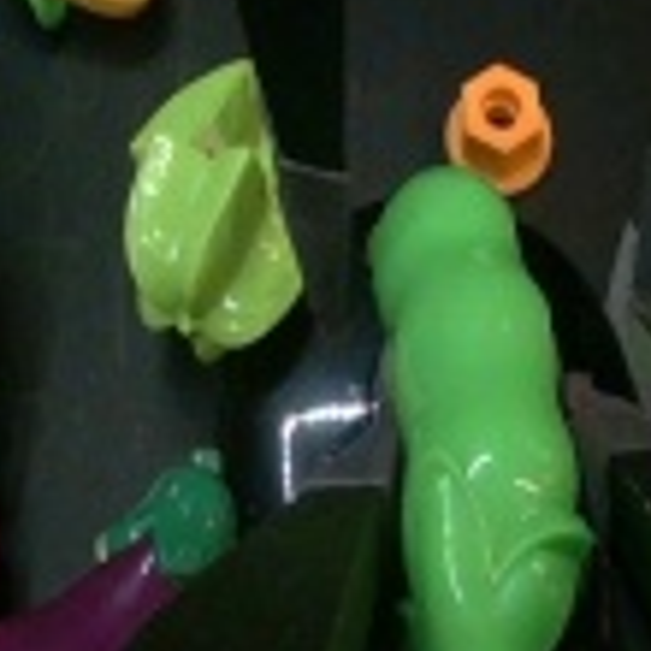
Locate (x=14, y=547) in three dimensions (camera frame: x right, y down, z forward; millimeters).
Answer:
(-80, 44, 260)

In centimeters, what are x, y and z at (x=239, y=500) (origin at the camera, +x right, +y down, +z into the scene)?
(-2.2, 3.5, 25.4)

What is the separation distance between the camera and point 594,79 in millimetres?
308

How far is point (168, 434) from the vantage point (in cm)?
26.7

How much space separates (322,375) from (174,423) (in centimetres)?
4.3

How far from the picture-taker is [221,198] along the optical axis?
9.38 inches

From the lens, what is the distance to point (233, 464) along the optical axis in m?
0.257

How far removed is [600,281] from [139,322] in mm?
139

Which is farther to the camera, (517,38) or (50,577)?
(517,38)

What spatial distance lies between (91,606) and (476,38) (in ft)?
0.616

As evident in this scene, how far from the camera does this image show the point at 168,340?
0.278m

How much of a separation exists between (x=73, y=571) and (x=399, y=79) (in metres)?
0.154

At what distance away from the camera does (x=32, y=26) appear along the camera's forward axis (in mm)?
325

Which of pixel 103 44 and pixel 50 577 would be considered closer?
pixel 50 577

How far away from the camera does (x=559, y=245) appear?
28.5 centimetres

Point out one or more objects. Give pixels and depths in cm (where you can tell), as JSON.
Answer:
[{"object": "green pea pod", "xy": [470, 476]}, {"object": "green leaf", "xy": [216, 192], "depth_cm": 23.9}]

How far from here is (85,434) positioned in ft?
0.886
